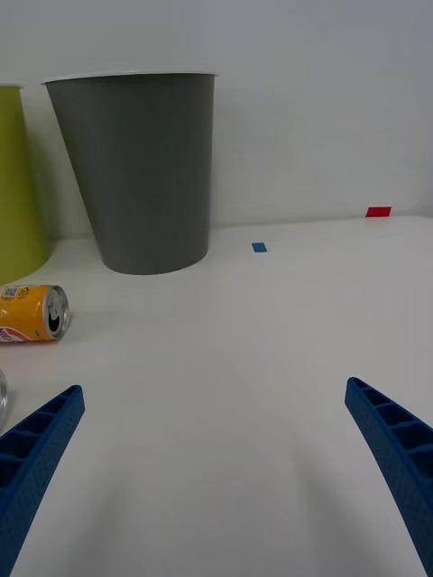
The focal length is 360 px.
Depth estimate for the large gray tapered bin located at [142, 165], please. Approximately 390 millimetres.
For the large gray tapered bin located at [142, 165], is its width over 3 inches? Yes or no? Yes
